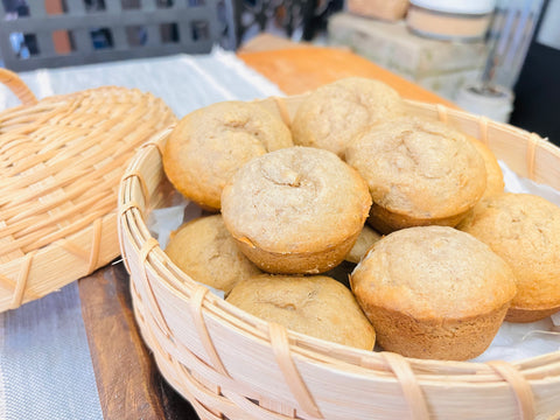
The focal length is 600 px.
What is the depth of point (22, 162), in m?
0.32
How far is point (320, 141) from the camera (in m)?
0.35
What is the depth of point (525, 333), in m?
0.30
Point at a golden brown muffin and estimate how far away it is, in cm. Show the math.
Pixel: (433, 293)
Edges: (350, 278), (508, 306)
Size in the image = √((508 - 350)² + (306 - 278)²) = 160 px
True size ≈ 7.0 cm
Depth = focal length · true size / size in the image = 600 · 7.0 / 160 = 26.2 cm
